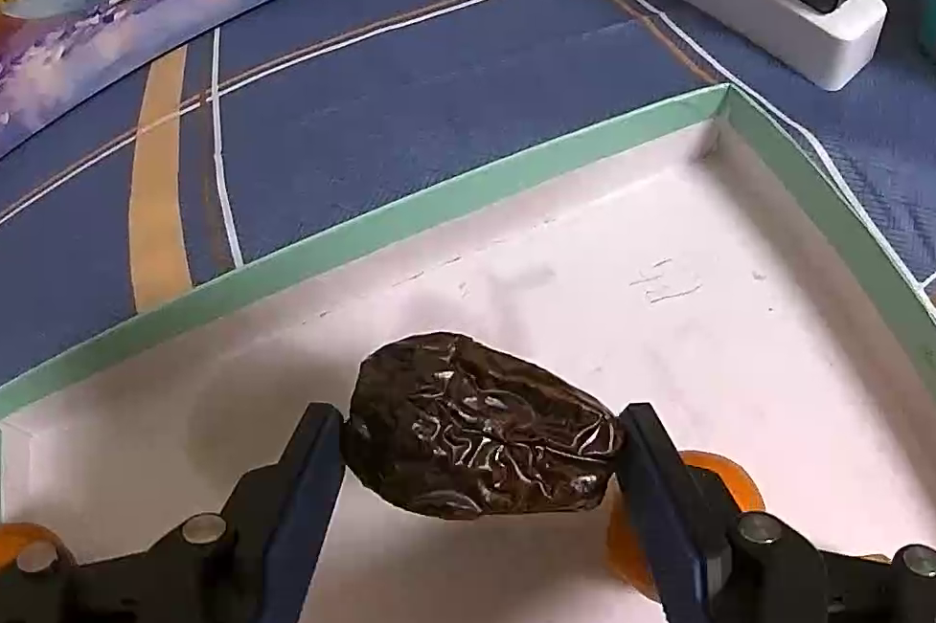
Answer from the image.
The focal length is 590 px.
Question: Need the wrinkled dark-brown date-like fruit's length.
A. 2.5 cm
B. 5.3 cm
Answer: B.

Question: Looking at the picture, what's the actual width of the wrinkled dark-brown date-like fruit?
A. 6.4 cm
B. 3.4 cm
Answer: B.

